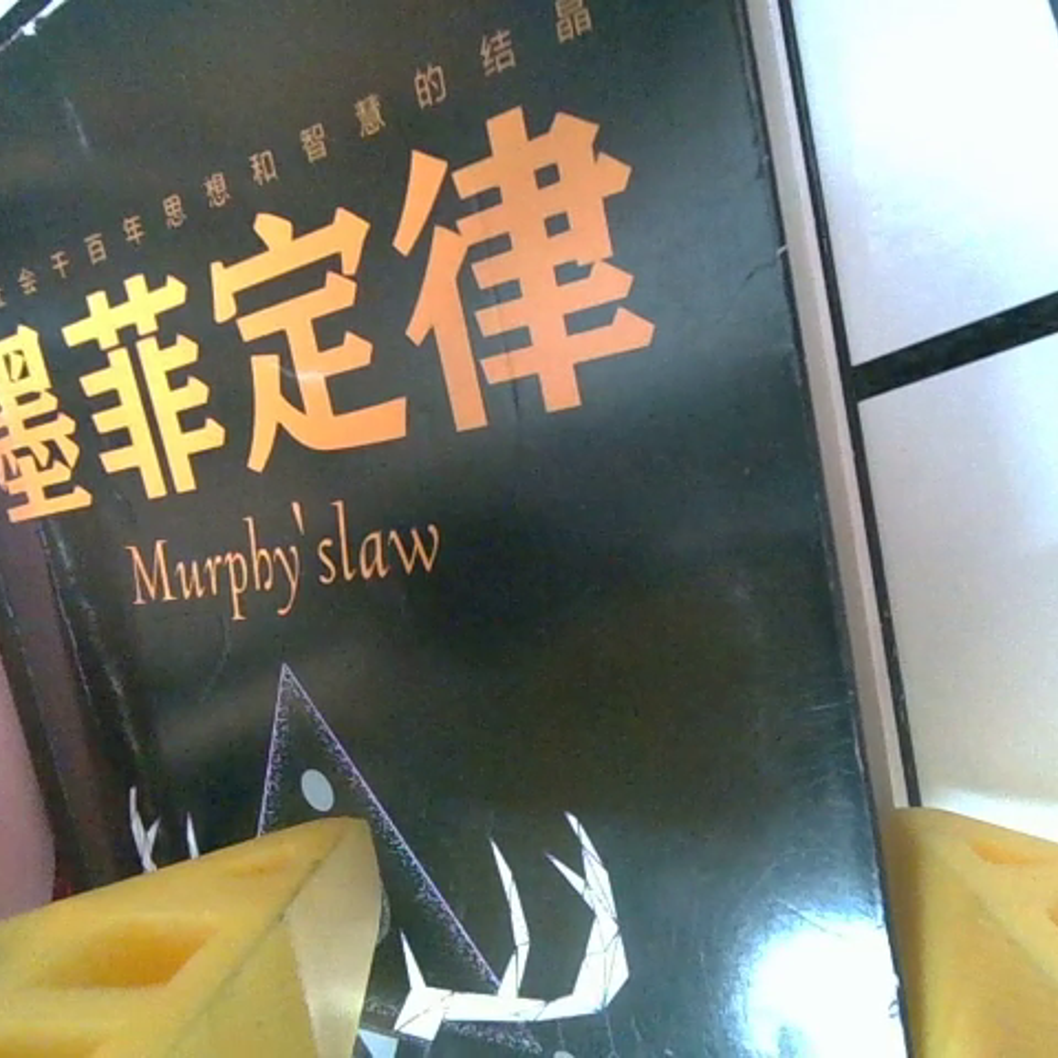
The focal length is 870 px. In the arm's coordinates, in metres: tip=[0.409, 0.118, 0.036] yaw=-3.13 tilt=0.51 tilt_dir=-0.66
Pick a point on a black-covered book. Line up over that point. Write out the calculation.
Black-covered book: pixel (355, 342)
Spot straight below the gripper: (666, 811)
Error right in the image: about -0.041 m
Error up in the image: about 0.056 m
Image right, in the arm's axes = (cos(yaw), sin(yaw)) = (cos(-3.13), sin(-3.13)) = (-1.000, -0.012)
Image up, in the arm's axes = (-sin(yaw), cos(yaw)) = (0.012, -1.000)
Move = error right * image right + error up * image up = -0.041 * (-1.000, -0.012) + 0.056 * (0.012, -1.000) = (0.042, -0.056) m
Target = tip + move = (0.409, 0.118) + (0.042, -0.056) = (0.451, 0.062) m
Distance to move = sqrt(0.042^2 + (-0.056)^2) = 0.070 m
Already lined up (within 0.02 m)? 0.070 >= 0.02, so no
